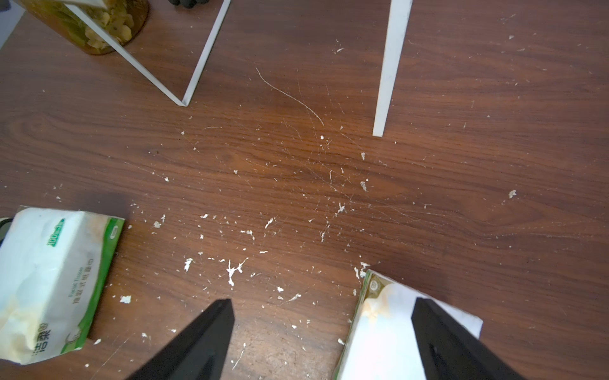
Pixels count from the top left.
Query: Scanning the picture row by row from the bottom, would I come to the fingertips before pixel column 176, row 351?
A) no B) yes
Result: A)
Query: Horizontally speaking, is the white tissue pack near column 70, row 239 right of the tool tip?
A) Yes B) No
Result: B)
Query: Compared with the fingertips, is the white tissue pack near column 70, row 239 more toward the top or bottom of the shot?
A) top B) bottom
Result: A)
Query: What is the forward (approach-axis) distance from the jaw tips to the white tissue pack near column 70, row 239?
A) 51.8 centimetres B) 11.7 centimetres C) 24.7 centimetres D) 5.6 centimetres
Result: B)
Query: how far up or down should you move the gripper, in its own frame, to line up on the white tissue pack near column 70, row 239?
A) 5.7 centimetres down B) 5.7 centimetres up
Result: A)
